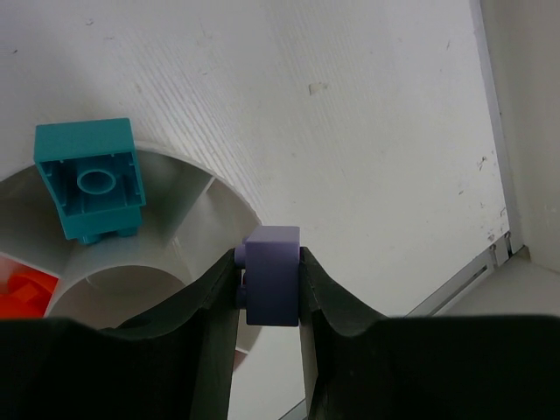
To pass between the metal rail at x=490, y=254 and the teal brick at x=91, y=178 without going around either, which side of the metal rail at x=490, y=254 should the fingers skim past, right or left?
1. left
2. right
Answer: 1.
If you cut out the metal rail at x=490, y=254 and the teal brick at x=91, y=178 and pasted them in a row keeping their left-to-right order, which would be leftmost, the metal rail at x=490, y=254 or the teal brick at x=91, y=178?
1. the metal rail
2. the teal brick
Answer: 2.
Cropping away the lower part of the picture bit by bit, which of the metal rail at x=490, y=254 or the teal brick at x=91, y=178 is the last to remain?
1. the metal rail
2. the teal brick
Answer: 2.
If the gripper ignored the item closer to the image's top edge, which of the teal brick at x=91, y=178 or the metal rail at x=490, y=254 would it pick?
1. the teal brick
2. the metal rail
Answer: 2.
